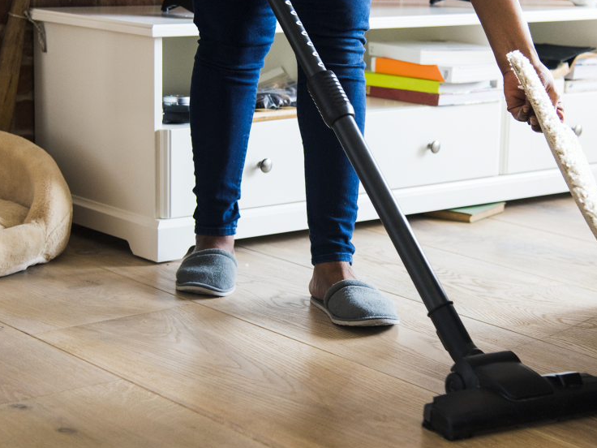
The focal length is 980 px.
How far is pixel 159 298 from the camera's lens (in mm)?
1572

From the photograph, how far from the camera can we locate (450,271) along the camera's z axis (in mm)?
1745

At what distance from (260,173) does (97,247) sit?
0.34 metres

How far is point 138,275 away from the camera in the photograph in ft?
5.60

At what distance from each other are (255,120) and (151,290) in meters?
0.44

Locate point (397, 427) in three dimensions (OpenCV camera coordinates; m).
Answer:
(0.11, 0.22, 1.09)

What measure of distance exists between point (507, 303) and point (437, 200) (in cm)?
62

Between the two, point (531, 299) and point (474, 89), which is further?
point (474, 89)

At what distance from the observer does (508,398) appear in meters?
1.05

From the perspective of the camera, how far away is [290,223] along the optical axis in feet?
6.41

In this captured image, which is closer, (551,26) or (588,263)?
(588,263)

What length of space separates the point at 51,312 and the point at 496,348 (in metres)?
0.66

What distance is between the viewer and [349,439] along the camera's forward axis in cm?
106

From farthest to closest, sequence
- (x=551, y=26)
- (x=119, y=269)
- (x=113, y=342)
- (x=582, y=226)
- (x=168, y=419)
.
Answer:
1. (x=551, y=26)
2. (x=582, y=226)
3. (x=119, y=269)
4. (x=113, y=342)
5. (x=168, y=419)

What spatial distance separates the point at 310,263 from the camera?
1.80 metres

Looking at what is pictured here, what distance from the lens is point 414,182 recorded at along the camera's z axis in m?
2.14

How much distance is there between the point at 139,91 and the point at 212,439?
897mm

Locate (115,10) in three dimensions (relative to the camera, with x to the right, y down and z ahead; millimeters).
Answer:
(-370, -431, 1984)

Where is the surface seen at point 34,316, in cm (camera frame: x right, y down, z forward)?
(-39, 14, 147)

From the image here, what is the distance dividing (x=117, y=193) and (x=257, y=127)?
0.30 m

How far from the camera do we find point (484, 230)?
2074 millimetres

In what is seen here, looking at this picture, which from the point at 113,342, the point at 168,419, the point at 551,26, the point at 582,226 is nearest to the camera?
the point at 168,419

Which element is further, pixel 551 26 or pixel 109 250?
pixel 551 26
